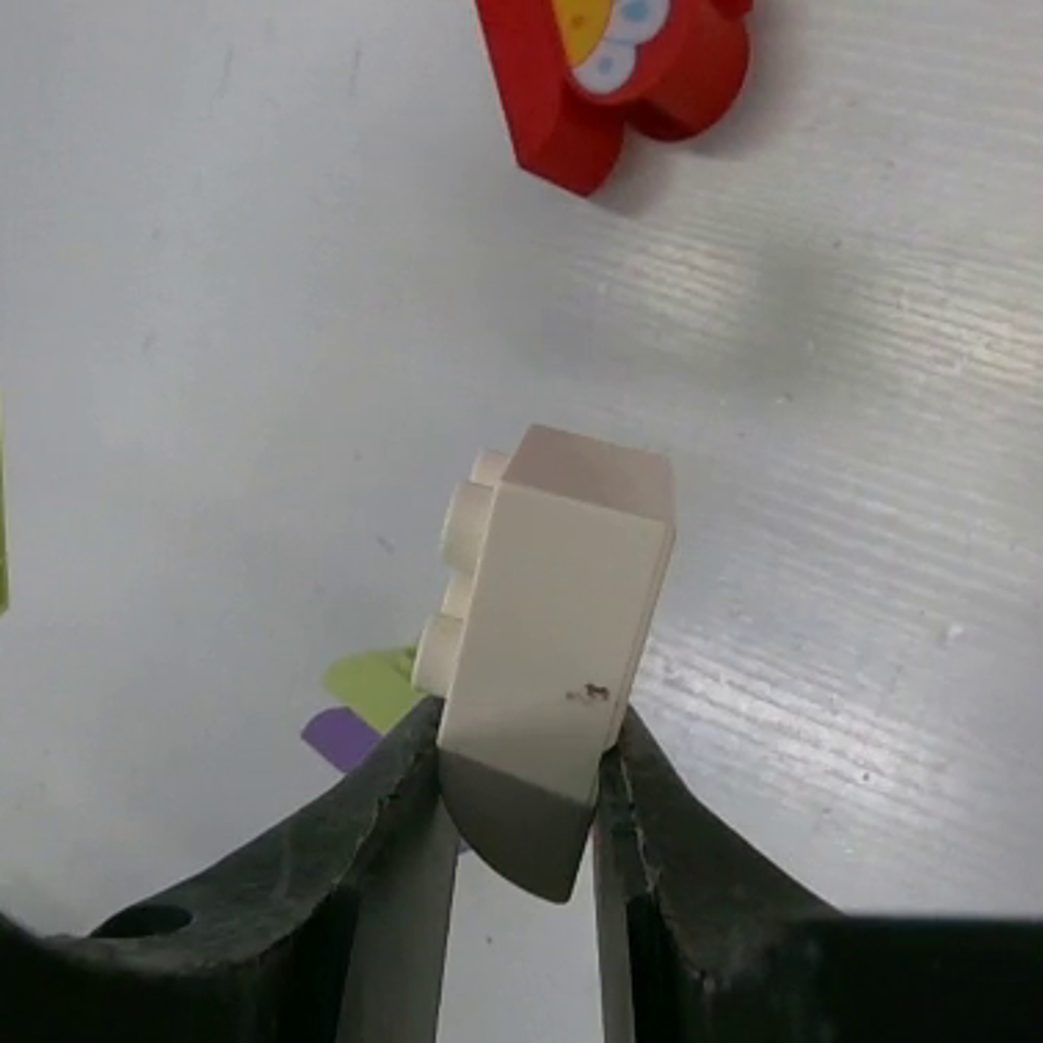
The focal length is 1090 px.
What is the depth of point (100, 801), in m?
0.442
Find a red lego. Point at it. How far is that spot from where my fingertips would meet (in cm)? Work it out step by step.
Where the fingertips would meet: at (526, 725), depth ~ 14.9 cm
Red lego: at (613, 31), depth ~ 25.7 cm
Forward = object depth - fingertip depth = 25.7 - 14.9 = 10.8 cm
Right of the fingertips ~ 1.7 cm
Down from the fingertips ~ -15.2 cm
Straight-line distance = sqrt(forward**2 + right**2 + down**2) = sqrt(10.8**2 + 1.7**2 + (-15.2)**2) = 18.7 cm
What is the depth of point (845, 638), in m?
0.264
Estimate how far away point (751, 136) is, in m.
0.272
